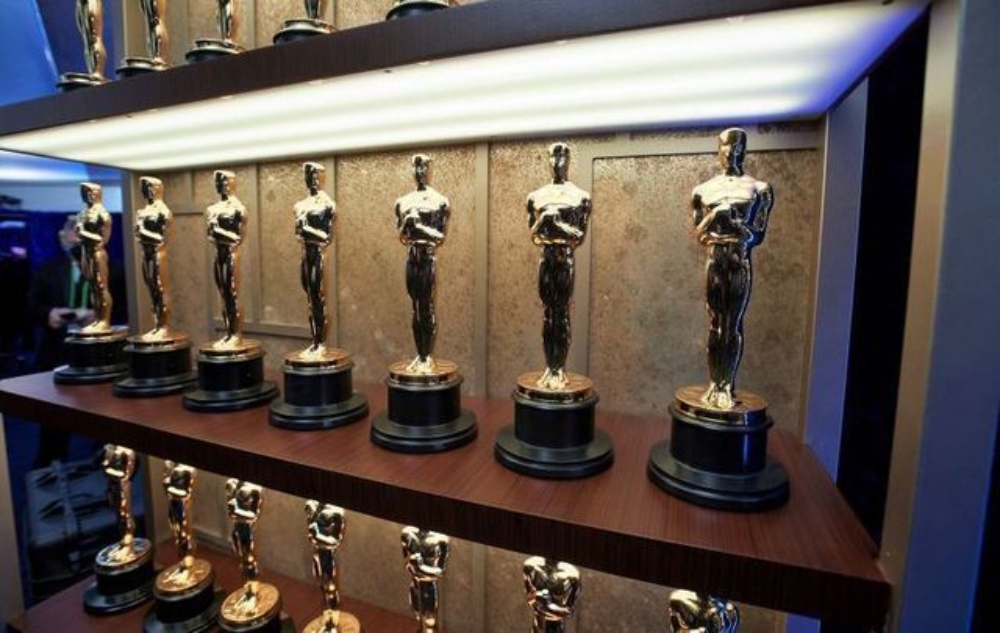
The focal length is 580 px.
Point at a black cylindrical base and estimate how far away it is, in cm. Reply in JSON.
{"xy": [719, 464], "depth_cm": 53.0}
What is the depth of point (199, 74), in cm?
61.9
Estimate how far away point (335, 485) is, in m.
0.596
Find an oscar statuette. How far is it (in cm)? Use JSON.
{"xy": [717, 407], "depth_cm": 53.3}
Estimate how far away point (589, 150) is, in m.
0.774
